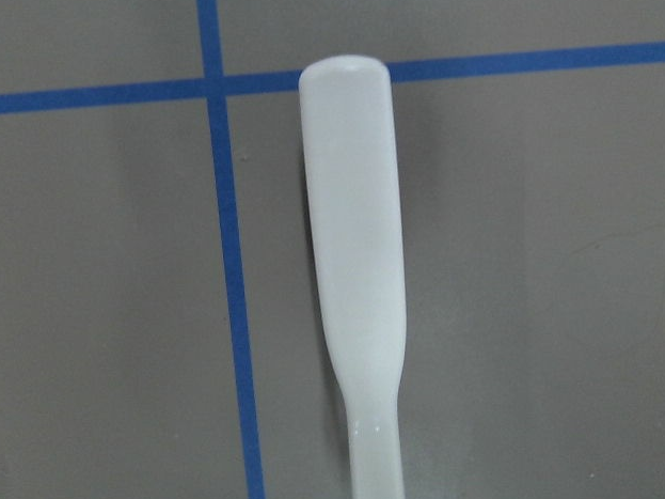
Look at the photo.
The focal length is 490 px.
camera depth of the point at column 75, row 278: 0.273 m
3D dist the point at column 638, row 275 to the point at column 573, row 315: 0.040 m
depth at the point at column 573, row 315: 0.271 m
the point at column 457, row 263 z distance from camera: 0.267 m
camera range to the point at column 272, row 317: 0.275 m
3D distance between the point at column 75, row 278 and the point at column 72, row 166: 0.061 m
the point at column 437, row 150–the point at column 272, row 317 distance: 0.127 m
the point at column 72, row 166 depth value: 0.261 m
